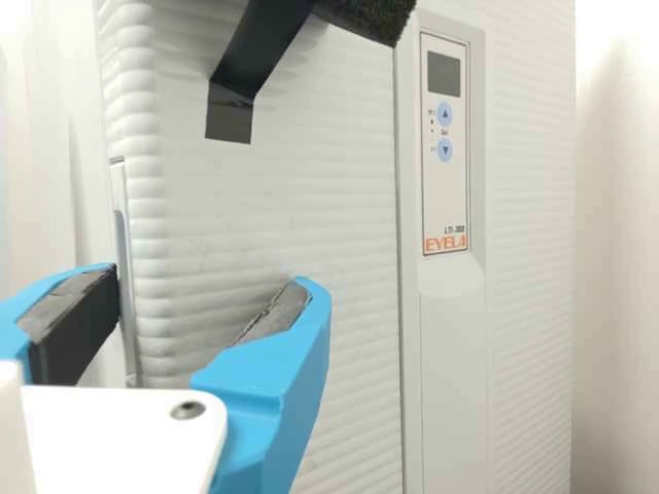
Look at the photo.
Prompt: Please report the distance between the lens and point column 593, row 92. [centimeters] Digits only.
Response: 34.5

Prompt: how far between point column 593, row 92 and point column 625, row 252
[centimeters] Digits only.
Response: 12.4

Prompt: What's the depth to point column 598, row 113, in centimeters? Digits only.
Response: 34.4

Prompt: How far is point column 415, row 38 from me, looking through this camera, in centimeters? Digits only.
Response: 20.3

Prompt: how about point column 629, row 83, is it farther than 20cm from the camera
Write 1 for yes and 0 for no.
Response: 1

